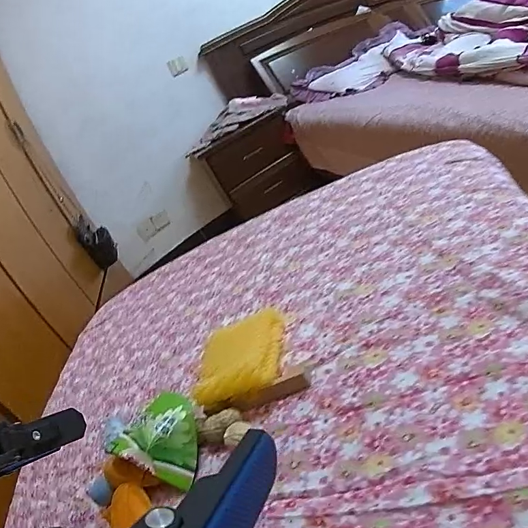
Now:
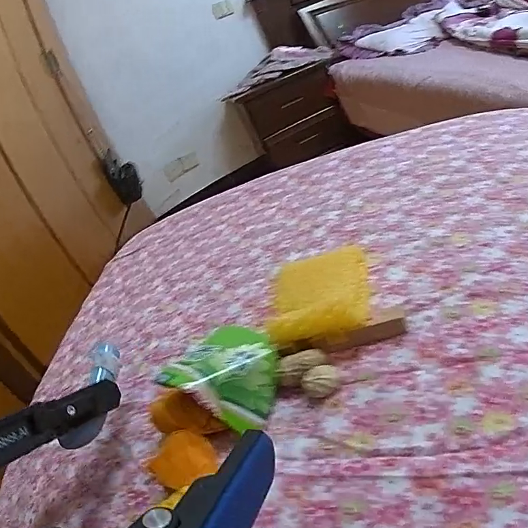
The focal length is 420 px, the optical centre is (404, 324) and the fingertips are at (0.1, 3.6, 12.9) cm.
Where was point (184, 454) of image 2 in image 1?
[127, 503]
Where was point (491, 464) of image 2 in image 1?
[370, 503]
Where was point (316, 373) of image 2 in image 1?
[232, 430]
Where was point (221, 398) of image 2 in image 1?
[153, 458]
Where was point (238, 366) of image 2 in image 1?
[162, 430]
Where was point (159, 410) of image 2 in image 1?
[108, 469]
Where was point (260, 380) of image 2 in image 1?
[183, 439]
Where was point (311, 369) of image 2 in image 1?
[229, 426]
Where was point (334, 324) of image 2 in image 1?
[244, 386]
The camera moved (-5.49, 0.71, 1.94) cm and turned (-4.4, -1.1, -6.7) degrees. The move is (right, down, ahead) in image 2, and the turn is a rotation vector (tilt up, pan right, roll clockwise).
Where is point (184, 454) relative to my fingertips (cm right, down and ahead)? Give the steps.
In image 1: (127, 503)
Lens distortion: too large to triangulate
Estimated depth ≈ 18.2 cm
Right of the camera ≈ -11.0 cm
Down from the camera ≈ 6.5 cm
Offset = (right, down, depth) - fingertips = (-11.0, 6.5, 18.2) - (0.1, 3.6, 12.9) = (-11.1, 2.9, 5.3) cm
Is that point where the fingertips would close? no
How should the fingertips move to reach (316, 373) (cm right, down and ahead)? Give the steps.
In image 1: (232, 430)
Lens distortion: too large to triangulate
Estimated depth ≈ 20.6 cm
Right of the camera = (x - centre x) * depth / focal length = (316 - 404) * 20.6 / 420 = -4.3 cm
Down from the camera = (y - centre y) * depth / focal length = (373 - 324) * 20.6 / 420 = 2.4 cm
Offset = (right, down, depth) - fingertips = (-4.3, 2.4, 20.6) - (0.1, 3.6, 12.9) = (-4.4, -1.2, 7.7) cm
Is that point where the fingertips would close? no
